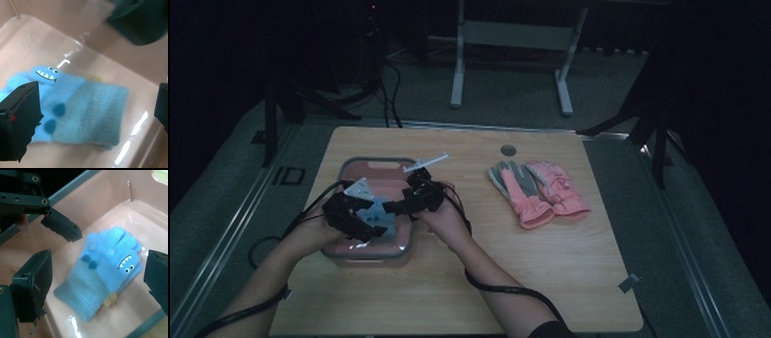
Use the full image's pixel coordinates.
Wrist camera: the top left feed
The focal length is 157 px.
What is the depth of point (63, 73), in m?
0.164
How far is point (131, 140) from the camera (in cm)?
16.3
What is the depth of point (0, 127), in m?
0.065
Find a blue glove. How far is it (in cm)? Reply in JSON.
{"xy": [75, 108], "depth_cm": 14.5}
